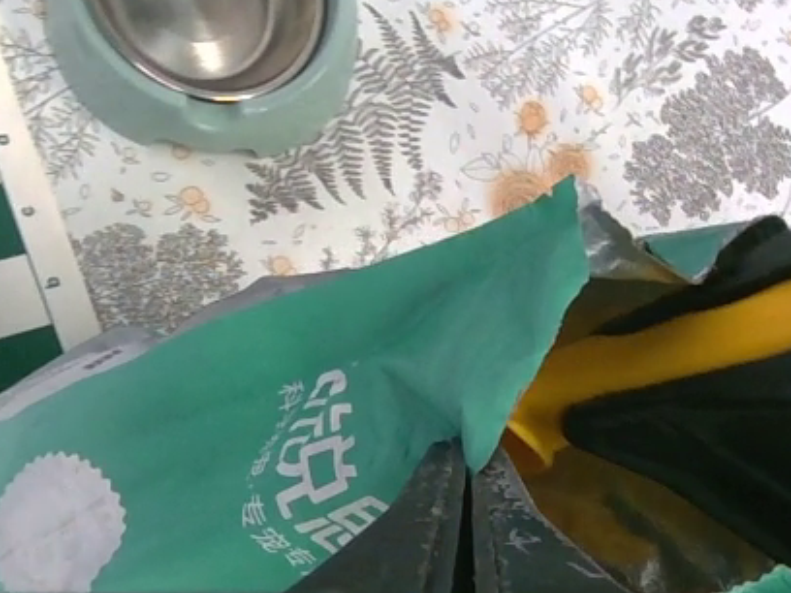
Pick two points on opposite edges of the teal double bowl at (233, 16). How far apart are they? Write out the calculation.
Actual span ≈ 14.9 cm
Edge pixels: (47, 16), (355, 16)
Apparent span = 355 - 47 = 308 px
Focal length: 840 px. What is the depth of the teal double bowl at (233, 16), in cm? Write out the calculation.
Distance = focal length × actual span / apparent span = 840 × 14.9 / 308 = 40.6 cm
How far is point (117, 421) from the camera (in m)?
0.209
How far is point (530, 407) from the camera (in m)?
0.221
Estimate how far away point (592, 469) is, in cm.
22.3
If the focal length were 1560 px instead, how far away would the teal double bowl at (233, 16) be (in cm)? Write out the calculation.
Distance = focal length × actual span / apparent span = 1560 × 14.9 / 308 = 75.5 cm
